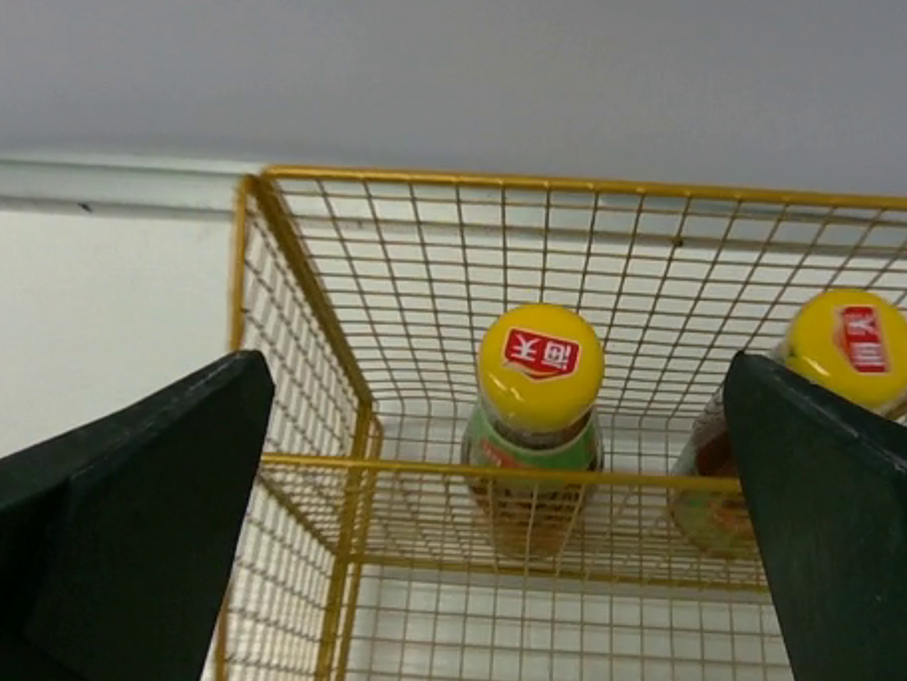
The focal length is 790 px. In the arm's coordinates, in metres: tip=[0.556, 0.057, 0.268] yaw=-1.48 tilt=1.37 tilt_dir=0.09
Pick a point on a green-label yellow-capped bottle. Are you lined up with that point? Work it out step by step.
Green-label yellow-capped bottle: at (538, 363)
Spot straight below the gripper: (500, 485)
Error right in the picture ~ 0.010 m
Error up in the picture ~ 0.019 m
Picture right, in the arm's axes = (cos(yaw), sin(yaw)) = (cos(-1.48), sin(-1.48)) = (0.091, -0.996)
Picture up, in the arm's axes = (-sin(yaw), cos(yaw)) = (0.996, 0.091)
Move = error right * picture right + error up * picture up = 0.010 * (0.091, -0.996) + 0.019 * (0.996, 0.091) = (0.020, -0.008) m
Target = tip + move = (0.556, 0.057) + (0.020, -0.008) = (0.576, 0.049) m
Distance to move = sqrt(0.020**2 + (-0.008)**2) = 0.022 m
Lined up (within 0.02 m)? 0.022 >= 0.02, so no
